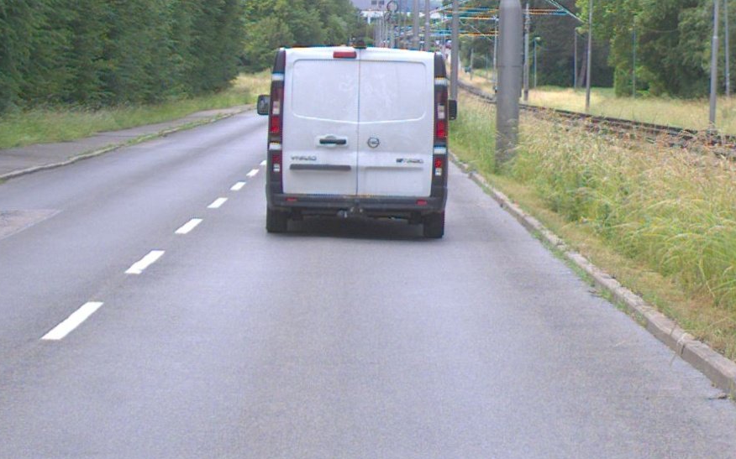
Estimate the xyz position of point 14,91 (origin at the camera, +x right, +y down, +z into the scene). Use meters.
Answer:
(-8.39, -3.27, 68.41)

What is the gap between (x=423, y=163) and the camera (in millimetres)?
28359

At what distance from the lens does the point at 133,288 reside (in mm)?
21501

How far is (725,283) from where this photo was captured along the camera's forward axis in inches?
800

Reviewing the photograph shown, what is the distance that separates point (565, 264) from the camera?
2602 centimetres

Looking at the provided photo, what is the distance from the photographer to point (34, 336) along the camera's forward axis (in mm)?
17518

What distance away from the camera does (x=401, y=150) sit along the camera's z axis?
28334 mm

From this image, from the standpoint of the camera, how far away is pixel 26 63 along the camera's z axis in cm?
7191

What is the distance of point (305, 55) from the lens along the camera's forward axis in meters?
28.3

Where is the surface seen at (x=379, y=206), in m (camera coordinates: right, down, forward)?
(0.11, -0.23, 28.25)

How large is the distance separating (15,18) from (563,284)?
155 ft

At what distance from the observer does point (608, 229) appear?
99.1 ft

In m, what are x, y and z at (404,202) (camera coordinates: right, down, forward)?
(0.36, -0.26, 28.32)

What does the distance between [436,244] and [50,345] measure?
12.0 meters

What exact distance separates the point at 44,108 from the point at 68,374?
5579 cm
